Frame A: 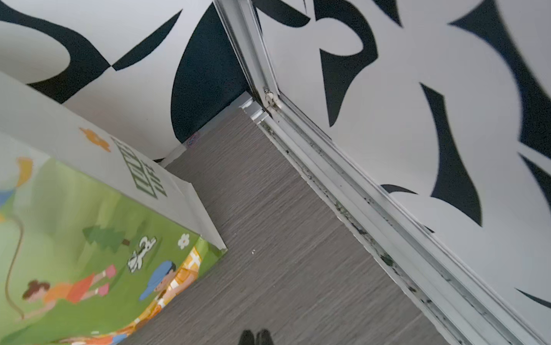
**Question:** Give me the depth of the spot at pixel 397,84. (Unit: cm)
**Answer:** About 19.6 cm

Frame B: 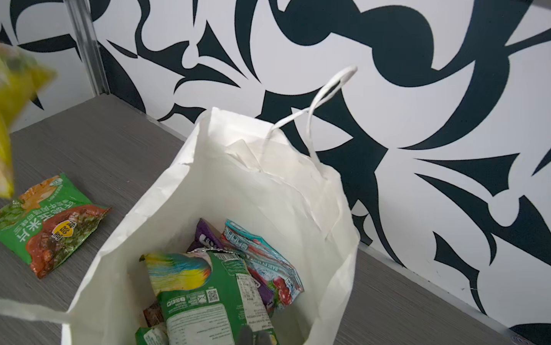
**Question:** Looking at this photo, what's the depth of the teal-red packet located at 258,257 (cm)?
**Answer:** About 29.9 cm

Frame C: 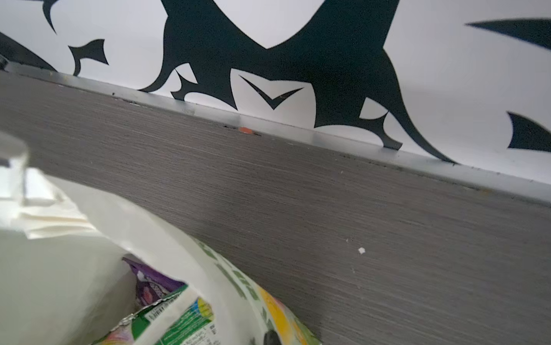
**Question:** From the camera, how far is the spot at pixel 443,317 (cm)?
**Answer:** About 28.2 cm

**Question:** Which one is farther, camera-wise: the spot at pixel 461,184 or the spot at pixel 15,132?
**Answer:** The spot at pixel 15,132

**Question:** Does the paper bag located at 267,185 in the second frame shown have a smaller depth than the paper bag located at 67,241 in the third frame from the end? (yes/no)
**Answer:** No

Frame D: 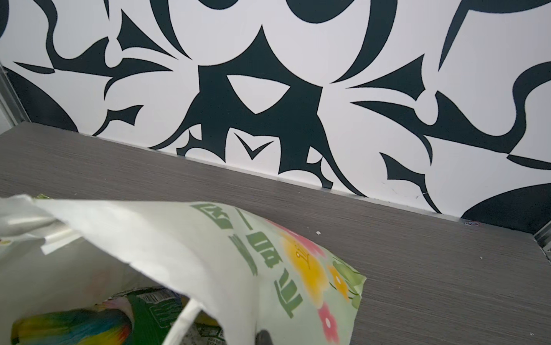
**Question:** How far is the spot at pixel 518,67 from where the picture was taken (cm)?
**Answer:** About 40.4 cm

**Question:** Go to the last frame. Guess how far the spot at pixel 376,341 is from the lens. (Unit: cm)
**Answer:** About 32.1 cm

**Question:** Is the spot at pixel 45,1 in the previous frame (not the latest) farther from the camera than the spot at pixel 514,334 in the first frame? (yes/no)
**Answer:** Yes

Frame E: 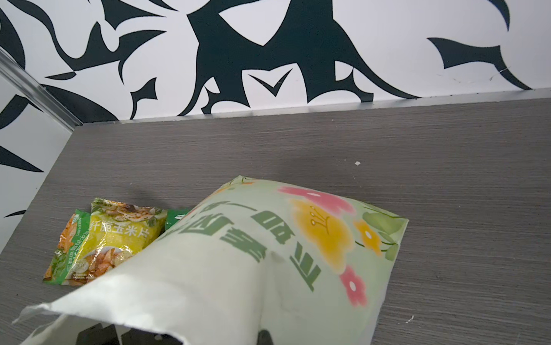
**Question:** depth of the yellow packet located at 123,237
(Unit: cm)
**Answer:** About 37.5 cm

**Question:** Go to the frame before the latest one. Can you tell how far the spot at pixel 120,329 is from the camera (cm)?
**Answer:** About 16.7 cm

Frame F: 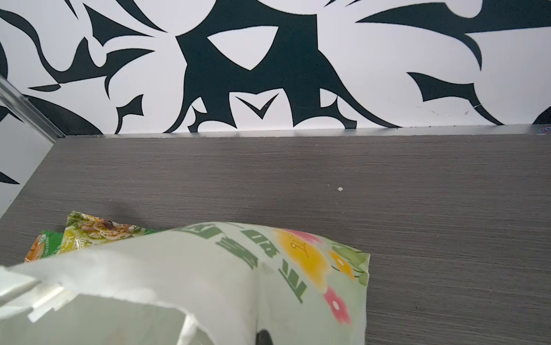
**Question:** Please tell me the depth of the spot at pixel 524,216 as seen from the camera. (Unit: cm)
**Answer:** About 34.3 cm

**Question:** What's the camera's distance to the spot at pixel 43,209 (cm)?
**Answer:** About 51.3 cm

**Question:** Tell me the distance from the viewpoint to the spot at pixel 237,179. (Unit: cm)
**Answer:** About 46.3 cm

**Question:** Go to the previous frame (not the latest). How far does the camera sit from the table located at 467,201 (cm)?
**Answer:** About 34.8 cm

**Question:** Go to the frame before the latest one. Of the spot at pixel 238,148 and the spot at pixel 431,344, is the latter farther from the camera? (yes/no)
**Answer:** No

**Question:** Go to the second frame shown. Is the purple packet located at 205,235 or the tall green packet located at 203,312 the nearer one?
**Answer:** The tall green packet

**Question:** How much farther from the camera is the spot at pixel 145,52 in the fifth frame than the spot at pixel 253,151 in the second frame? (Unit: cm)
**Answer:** 25.0 cm

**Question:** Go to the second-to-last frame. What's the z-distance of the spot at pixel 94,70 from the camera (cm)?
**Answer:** About 56.0 cm

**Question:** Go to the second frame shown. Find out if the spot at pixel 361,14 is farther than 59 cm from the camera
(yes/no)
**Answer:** No

